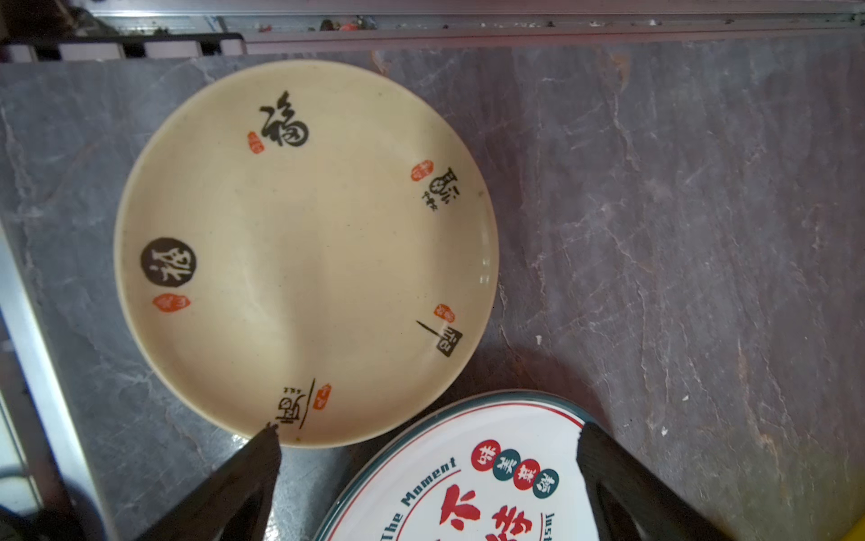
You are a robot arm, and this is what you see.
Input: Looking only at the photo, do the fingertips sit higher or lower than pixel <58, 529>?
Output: higher
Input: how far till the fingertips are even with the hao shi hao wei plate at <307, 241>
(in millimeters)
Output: 69 mm
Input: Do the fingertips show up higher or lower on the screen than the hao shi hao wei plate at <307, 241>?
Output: lower
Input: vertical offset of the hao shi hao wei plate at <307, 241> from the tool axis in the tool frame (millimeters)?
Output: 35 mm up
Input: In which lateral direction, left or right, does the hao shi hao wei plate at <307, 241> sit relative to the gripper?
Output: left
